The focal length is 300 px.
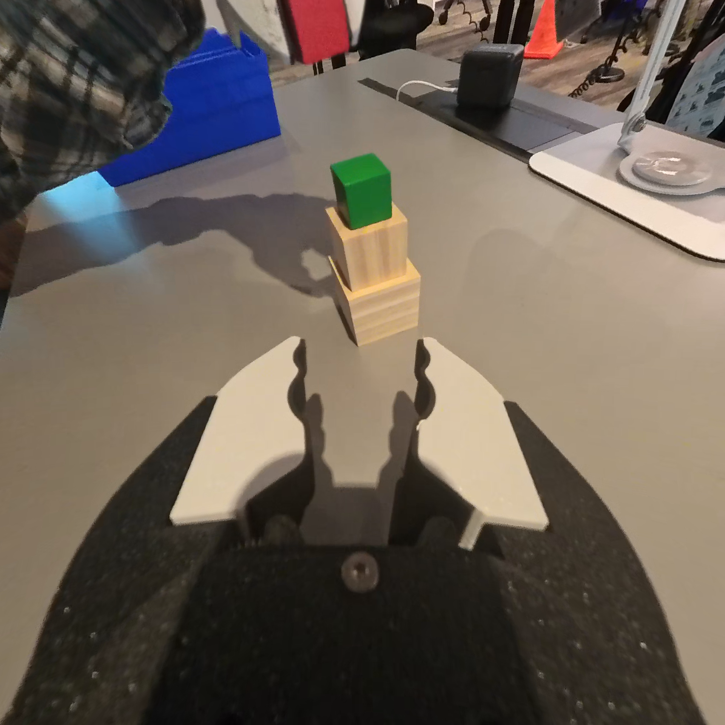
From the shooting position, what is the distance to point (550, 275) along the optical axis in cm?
25.4

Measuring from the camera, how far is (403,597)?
46 millimetres

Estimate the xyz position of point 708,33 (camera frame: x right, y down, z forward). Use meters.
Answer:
(1.272, -1.209, 1.118)

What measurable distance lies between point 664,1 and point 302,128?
3944 mm

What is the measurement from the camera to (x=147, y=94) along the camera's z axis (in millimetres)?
229

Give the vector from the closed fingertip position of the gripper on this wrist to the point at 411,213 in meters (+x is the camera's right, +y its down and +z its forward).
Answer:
(0.053, -0.151, 0.184)

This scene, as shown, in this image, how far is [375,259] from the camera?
0.183 meters

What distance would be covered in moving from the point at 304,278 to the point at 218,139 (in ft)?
1.126

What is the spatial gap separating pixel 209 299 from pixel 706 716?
380mm

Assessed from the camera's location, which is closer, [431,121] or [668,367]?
[668,367]

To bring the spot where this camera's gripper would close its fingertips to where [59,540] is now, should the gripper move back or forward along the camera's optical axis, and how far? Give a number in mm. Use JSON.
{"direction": "forward", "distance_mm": 38}

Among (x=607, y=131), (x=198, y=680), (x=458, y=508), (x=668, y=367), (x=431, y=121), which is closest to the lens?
(x=198, y=680)

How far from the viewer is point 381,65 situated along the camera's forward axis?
627 mm

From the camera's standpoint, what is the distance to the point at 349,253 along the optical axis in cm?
17.3

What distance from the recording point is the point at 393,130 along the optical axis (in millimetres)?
448

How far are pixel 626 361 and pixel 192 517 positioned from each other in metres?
0.257

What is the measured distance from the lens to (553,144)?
1.223 feet

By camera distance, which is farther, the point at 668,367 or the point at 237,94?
the point at 237,94

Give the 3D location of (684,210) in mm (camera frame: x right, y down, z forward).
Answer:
(290, -137, 275)

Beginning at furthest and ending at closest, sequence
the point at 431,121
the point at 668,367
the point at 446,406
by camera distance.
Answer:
the point at 431,121, the point at 668,367, the point at 446,406

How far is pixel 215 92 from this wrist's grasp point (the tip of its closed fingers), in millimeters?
487

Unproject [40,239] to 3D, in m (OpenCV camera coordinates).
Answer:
(-0.407, -0.155, 0.385)

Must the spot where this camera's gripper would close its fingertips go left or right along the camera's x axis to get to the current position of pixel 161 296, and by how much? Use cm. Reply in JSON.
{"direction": "left", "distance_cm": 19.6}

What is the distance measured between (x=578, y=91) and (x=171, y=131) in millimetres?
2136

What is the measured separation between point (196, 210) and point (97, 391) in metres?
0.257

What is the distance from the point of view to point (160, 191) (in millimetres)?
422

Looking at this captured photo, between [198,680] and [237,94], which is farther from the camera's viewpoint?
[237,94]
